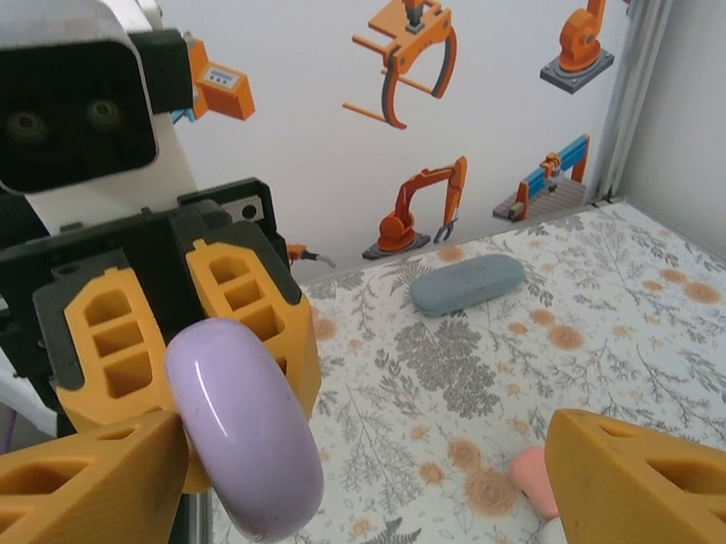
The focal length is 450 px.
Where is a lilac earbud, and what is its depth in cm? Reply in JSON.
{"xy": [245, 424], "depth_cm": 8.2}
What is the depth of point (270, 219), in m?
0.19
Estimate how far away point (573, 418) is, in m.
0.09
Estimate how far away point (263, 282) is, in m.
0.13
